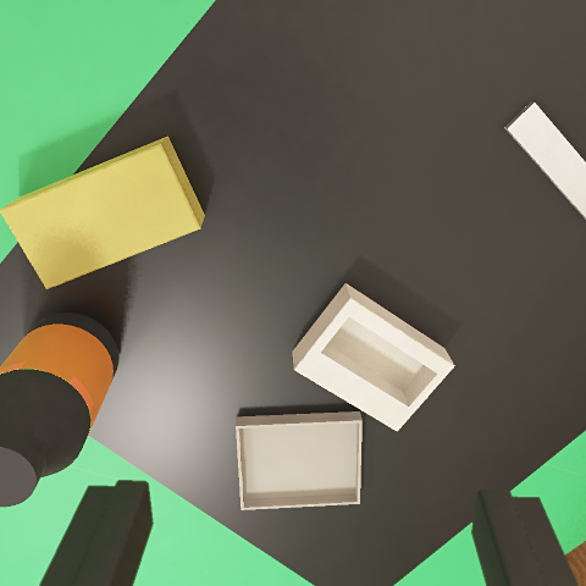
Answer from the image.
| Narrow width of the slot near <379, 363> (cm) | 2.5 |
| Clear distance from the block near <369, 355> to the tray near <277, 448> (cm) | 1.0 |
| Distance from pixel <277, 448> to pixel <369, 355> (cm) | 8.2 |
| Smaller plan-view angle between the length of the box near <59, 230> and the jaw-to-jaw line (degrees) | 22 |
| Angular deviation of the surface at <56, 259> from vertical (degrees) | 90 |
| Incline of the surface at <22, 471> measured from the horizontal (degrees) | 0 |
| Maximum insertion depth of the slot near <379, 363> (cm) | 1.7 |
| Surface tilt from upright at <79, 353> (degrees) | 0 |
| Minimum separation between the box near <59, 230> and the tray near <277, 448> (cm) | 11.9 |
